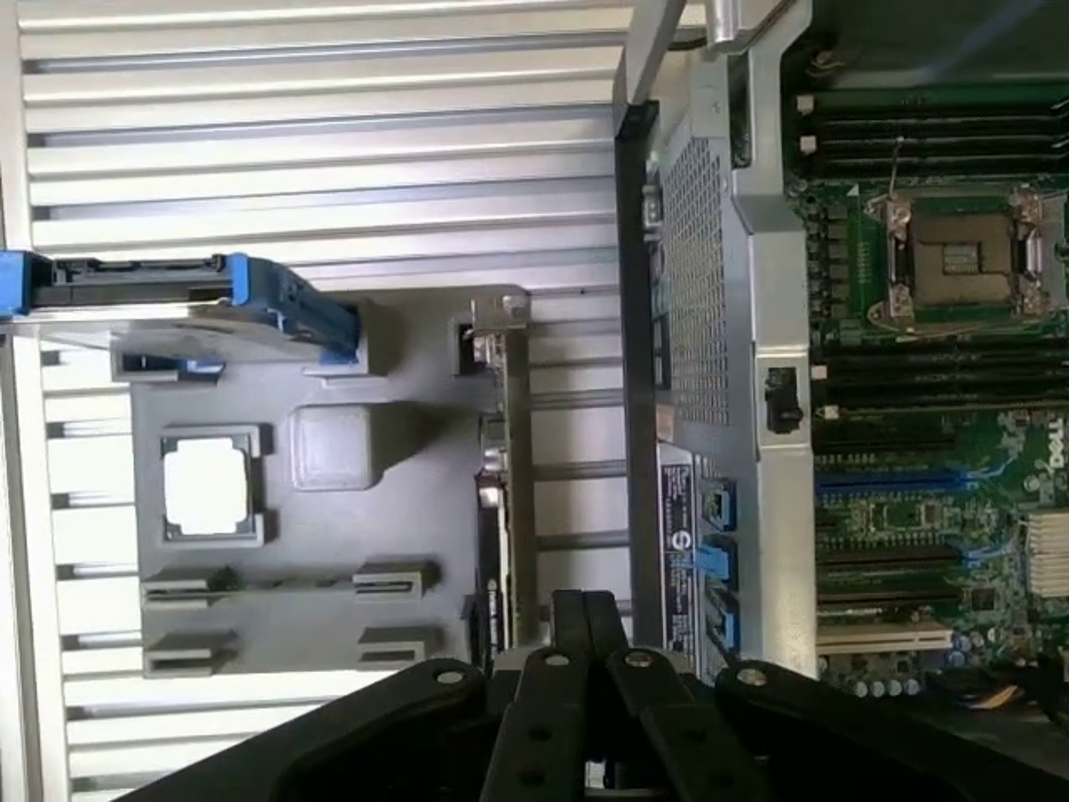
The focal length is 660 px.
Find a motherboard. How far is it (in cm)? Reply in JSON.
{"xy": [929, 196], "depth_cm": 34.2}
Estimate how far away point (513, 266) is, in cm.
36.5
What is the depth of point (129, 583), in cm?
36.2
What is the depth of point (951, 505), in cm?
34.6
